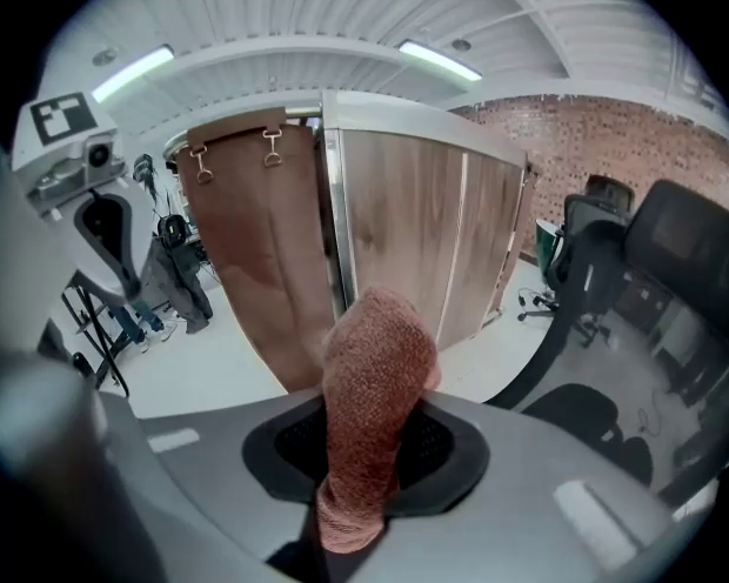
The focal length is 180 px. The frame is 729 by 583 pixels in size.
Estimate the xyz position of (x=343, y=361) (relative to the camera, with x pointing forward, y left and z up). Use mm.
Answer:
(81, 10, -33)

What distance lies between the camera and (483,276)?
2.144ft

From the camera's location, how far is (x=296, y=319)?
45.8 cm

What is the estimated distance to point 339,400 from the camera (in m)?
0.076

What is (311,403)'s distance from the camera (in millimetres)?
78

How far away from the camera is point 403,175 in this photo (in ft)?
1.128

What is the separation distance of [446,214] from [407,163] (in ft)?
0.592

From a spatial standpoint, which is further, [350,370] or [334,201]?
[334,201]

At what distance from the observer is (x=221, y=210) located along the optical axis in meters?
0.259

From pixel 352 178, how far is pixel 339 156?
46 millimetres

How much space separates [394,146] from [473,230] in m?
0.370

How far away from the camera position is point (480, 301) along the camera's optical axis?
73.7 cm

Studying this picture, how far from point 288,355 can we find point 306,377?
141mm

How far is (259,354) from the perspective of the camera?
459 millimetres

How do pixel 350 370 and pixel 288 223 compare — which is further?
pixel 288 223

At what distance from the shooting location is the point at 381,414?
69 mm

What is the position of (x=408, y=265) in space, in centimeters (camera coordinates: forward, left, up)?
(46.8, -11.9, 7.2)

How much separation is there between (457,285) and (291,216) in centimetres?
57.7

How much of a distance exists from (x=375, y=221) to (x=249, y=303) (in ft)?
1.138

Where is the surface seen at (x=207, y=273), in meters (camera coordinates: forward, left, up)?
(2.185, 2.372, 0.286)

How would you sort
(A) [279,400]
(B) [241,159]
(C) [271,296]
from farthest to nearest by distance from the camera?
(C) [271,296], (B) [241,159], (A) [279,400]

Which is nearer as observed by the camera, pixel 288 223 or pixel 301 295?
pixel 288 223

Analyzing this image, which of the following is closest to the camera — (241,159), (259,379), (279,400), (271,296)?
(279,400)
